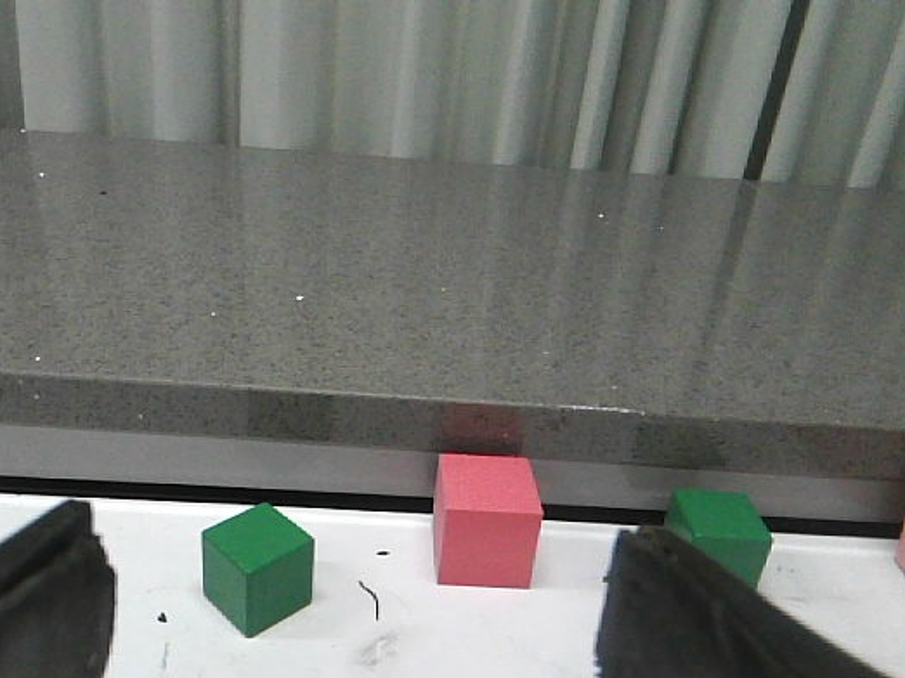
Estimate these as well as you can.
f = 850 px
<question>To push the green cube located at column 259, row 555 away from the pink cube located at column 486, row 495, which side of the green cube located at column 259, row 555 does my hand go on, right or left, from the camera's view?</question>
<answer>right</answer>
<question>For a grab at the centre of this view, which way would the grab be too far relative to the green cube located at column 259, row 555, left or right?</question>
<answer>right</answer>
